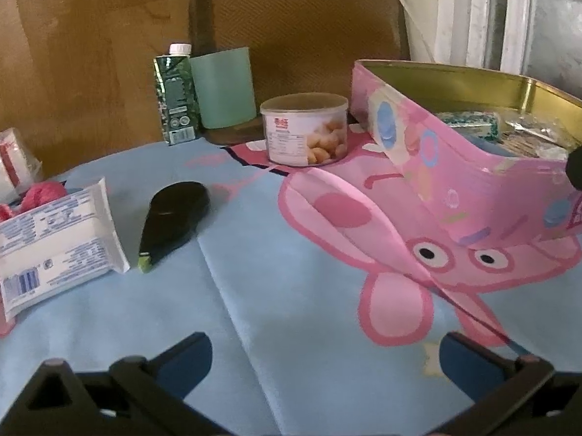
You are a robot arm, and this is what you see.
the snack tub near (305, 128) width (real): 8 cm
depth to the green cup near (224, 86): 41 cm
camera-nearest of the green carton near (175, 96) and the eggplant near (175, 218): the eggplant
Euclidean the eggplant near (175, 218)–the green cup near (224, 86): 25 cm
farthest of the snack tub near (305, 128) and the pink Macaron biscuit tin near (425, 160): the snack tub
